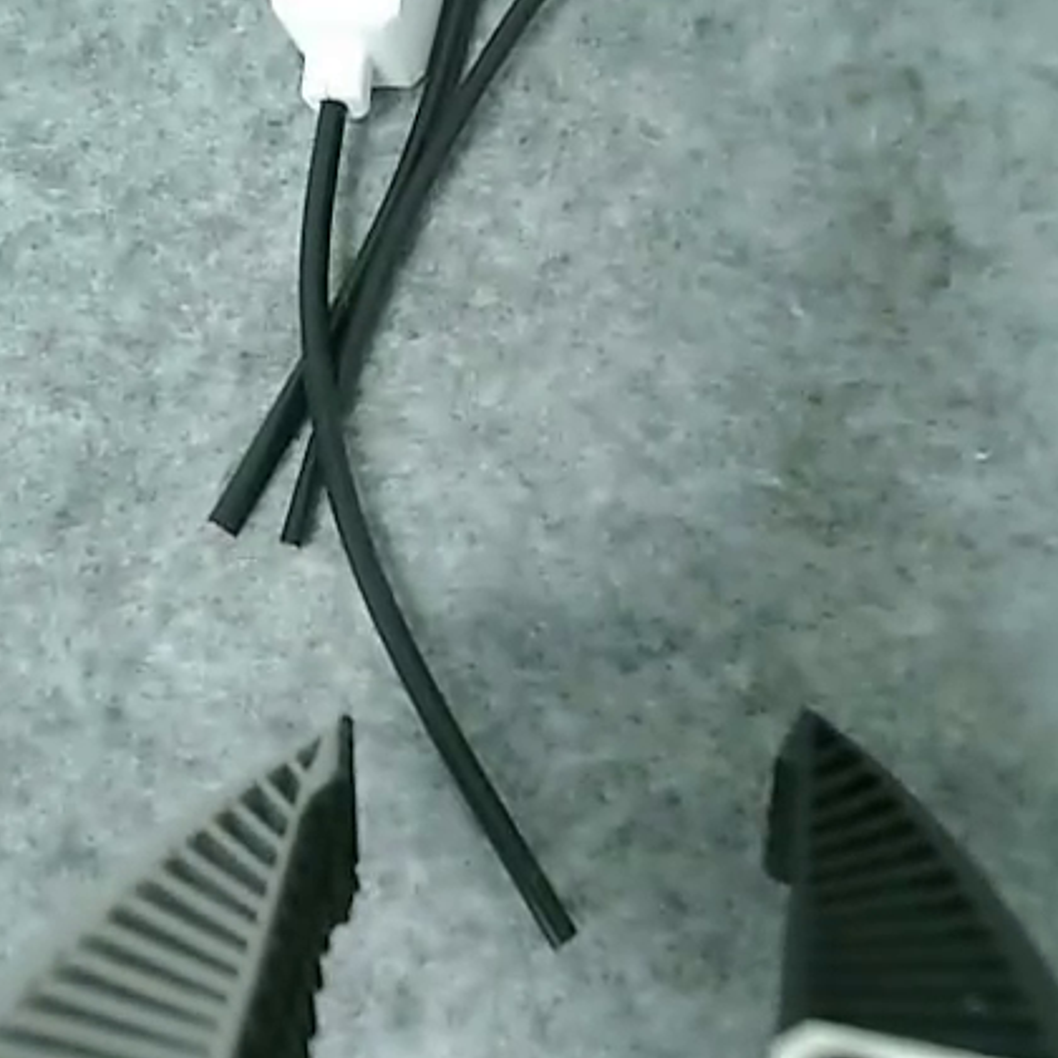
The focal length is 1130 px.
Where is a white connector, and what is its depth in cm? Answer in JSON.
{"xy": [361, 11], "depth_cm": 16.0}
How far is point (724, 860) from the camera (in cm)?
15.6
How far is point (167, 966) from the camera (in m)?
0.088
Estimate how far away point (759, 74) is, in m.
0.177
